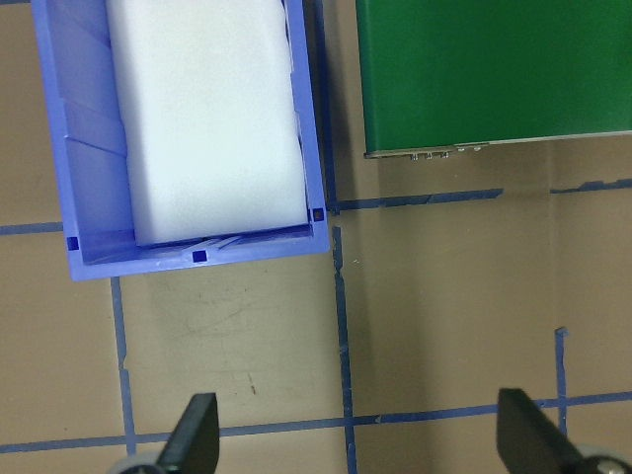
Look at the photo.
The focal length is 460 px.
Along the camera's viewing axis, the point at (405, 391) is 50.2 cm out.
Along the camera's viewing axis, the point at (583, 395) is 50.5 cm out.
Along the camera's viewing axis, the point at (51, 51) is 34.7 cm out.
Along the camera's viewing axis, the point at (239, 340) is 49.7 cm out.
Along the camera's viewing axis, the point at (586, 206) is 49.2 cm out.
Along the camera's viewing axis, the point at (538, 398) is 50.4 cm out.
